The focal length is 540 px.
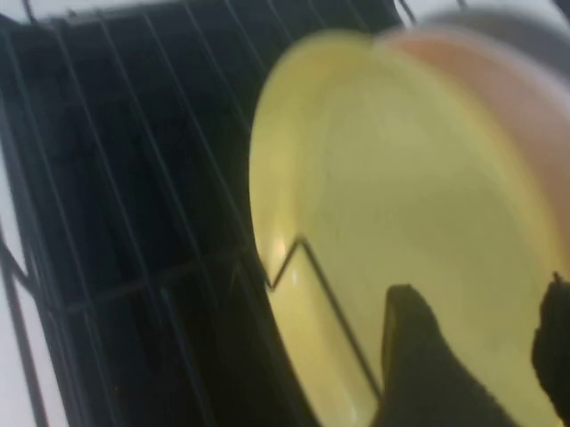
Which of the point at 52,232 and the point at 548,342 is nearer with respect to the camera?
the point at 548,342

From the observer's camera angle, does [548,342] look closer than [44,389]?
Yes

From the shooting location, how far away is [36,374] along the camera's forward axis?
27.8 centimetres

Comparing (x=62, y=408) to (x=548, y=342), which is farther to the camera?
(x=62, y=408)

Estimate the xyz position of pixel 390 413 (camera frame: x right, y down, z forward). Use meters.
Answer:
(0.014, 0.024, 0.068)

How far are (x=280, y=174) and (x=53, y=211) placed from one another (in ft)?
0.450

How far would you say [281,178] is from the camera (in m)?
0.280

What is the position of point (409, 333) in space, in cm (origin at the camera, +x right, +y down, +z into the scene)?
(2.2, 1.9, 9.0)

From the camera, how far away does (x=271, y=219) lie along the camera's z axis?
0.970 feet

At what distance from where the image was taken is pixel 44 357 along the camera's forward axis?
0.924ft

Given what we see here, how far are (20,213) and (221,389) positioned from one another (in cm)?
15.5

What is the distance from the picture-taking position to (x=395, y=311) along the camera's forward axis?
0.338 feet

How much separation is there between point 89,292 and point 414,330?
0.241m

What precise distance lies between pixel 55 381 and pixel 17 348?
29 millimetres

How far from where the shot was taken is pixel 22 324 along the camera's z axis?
0.290 meters

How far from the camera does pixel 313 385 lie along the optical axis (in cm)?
28.0

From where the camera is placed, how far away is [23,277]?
0.993ft

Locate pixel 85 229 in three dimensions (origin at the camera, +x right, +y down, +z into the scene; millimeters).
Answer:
(-111, 6, 312)

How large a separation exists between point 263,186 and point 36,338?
0.474 ft

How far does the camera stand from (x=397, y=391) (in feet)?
0.240
